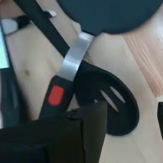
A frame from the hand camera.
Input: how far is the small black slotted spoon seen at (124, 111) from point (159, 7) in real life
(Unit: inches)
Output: 4.7
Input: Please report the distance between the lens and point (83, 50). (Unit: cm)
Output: 18.9
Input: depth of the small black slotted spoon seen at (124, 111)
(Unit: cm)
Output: 18.6
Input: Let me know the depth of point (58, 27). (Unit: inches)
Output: 8.3
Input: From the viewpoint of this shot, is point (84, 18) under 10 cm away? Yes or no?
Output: no
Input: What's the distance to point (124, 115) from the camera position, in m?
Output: 0.185
